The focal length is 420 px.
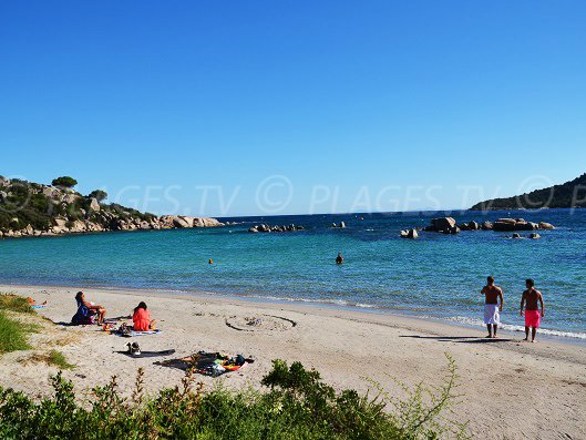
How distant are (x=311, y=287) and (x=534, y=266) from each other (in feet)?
52.8

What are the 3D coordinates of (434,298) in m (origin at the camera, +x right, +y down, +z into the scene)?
(6.69, 3.72, 19.38)

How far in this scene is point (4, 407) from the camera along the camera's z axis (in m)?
4.55

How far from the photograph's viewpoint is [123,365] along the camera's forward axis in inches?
377

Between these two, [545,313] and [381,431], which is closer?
[381,431]

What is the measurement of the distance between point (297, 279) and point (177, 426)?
74.6 ft

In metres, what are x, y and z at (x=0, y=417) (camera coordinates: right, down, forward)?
(-3.10, 2.09, 4.50)

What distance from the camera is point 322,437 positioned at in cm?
490

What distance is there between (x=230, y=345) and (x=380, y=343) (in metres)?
4.44

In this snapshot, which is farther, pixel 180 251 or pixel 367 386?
pixel 180 251

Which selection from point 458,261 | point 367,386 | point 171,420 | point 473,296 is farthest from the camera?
point 458,261

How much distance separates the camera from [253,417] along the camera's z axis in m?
5.26

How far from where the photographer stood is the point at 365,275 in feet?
90.3

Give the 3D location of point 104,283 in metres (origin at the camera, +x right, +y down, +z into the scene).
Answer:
(-12.85, 4.33, 28.79)

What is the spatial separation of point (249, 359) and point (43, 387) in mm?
4336

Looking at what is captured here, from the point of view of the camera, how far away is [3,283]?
28.2 meters

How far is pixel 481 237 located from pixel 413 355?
50821 mm

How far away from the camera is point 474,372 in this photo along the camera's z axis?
9.78 meters

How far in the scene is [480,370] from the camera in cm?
995

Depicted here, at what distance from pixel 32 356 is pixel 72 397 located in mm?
5433

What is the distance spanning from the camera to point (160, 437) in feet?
14.1

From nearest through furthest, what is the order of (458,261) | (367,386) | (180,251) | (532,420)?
(532,420)
(367,386)
(458,261)
(180,251)

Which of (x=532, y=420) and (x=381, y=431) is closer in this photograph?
(x=381, y=431)
